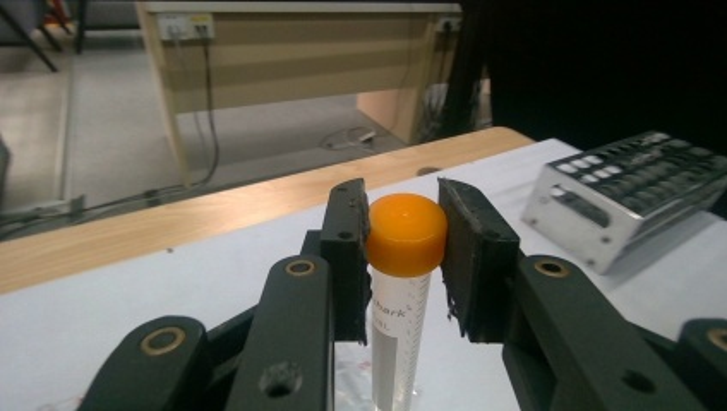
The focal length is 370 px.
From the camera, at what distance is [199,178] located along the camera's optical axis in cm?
161.8

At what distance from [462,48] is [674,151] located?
113.6 cm

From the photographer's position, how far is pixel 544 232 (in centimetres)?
40.9

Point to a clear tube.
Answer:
(405, 235)

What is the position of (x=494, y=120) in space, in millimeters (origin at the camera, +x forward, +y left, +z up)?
(1541, -546, 352)

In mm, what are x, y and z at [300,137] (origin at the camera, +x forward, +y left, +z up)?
(2035, 338, 369)

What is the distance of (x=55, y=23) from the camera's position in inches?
116.59

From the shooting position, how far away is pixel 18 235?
49.98 inches

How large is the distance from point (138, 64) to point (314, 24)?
210.9cm

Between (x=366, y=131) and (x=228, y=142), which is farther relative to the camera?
(x=366, y=131)

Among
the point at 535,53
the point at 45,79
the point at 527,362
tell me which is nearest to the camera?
the point at 527,362

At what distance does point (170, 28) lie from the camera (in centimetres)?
122.0

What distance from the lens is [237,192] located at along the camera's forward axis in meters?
0.457

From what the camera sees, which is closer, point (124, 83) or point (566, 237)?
point (566, 237)

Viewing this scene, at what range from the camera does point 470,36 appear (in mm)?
1403

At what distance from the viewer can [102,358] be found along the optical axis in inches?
10.02

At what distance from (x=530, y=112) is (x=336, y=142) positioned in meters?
1.005

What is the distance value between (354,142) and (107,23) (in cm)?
236.5
